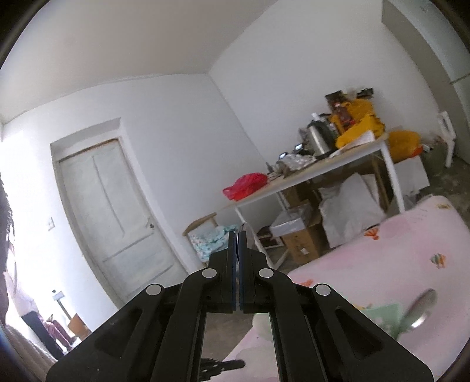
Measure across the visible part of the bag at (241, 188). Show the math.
True size ≈ 30.1 cm
Edge pixels: (227, 197), (263, 174)
Apparent size = √((263 − 227)² + (197 − 174)²) = 43 px
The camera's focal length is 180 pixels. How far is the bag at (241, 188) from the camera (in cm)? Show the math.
Depth = focal length × true size ÷ apparent size = 180 × 30.1 ÷ 43 = 126.0 cm
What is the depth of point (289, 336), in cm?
4.5
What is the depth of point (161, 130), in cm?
168.7
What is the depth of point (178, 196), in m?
1.621
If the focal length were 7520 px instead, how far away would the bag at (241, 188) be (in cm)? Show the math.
Depth = focal length × true size ÷ apparent size = 7520 × 30.1 ÷ 43 = 5264.0 cm
